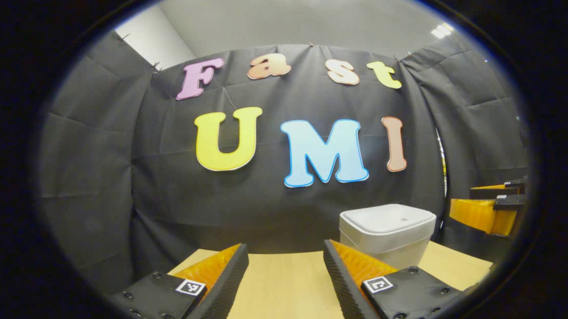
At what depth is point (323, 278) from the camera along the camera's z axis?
1.448 ft

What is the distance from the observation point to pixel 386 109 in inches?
32.09

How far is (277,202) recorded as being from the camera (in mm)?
730

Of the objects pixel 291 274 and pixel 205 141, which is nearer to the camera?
pixel 291 274

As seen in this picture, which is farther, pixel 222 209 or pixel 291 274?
pixel 222 209

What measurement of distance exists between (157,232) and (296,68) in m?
1.35

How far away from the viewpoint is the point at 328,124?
788mm

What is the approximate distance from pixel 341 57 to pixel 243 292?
150.1 cm

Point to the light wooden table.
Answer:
(284, 297)

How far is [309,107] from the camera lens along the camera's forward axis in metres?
0.81

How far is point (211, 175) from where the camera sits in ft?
2.35

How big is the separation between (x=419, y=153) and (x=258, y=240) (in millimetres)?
1078

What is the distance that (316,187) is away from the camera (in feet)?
2.45

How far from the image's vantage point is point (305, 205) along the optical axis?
0.74 m

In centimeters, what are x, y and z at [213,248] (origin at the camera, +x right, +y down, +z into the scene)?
(-35.6, 49.9, 65.5)

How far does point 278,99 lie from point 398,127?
0.70 meters

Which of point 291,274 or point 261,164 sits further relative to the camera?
point 261,164

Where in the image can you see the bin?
(388, 233)

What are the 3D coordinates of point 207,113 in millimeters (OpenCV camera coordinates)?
(-399, -283, 768)
